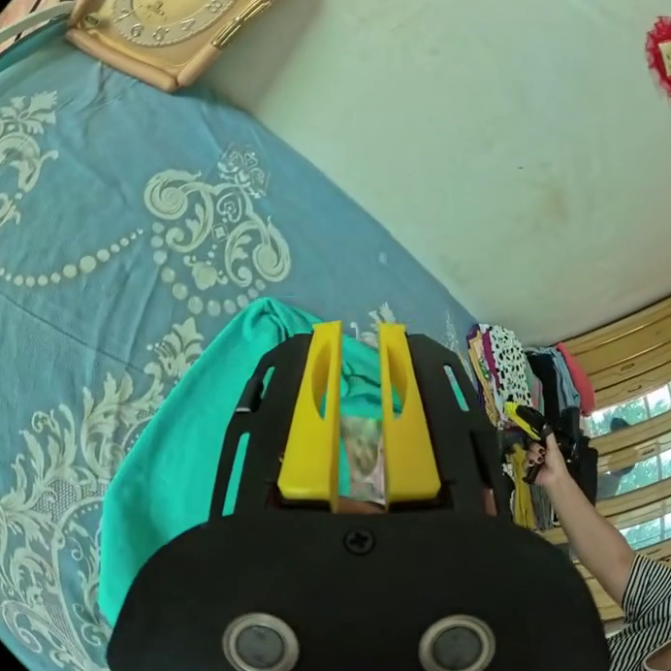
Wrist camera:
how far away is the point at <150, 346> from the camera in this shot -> 370 mm
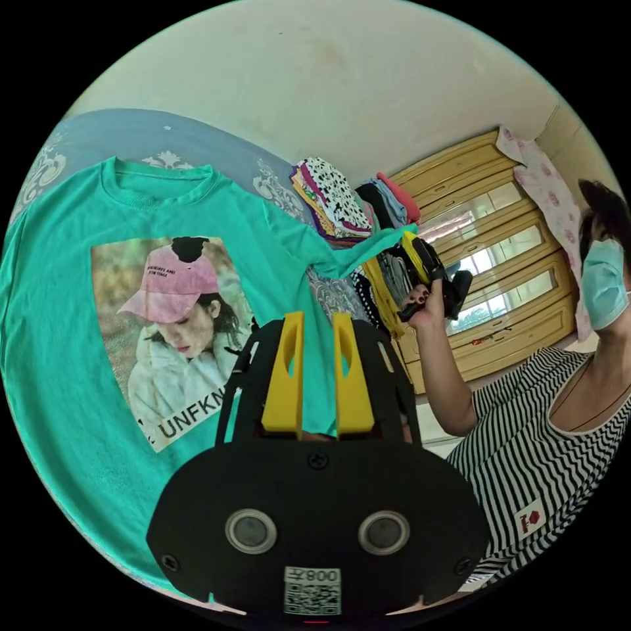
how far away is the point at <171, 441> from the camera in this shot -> 210 mm
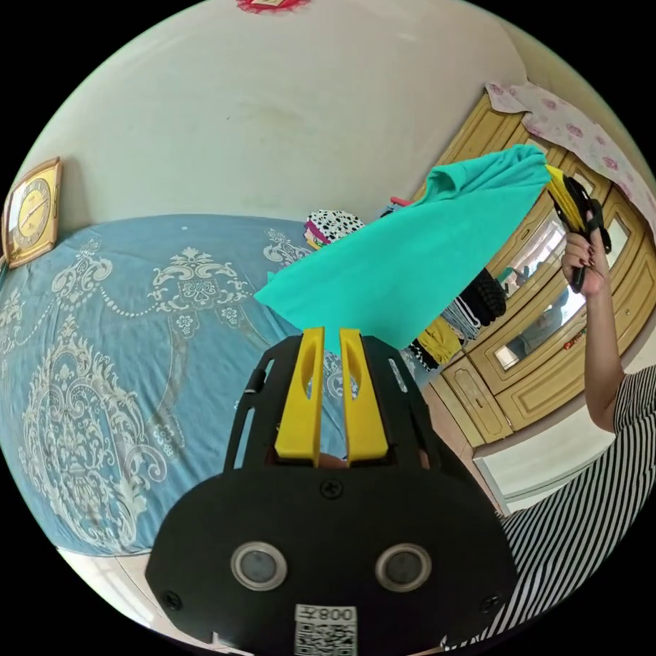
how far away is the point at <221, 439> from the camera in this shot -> 435 mm
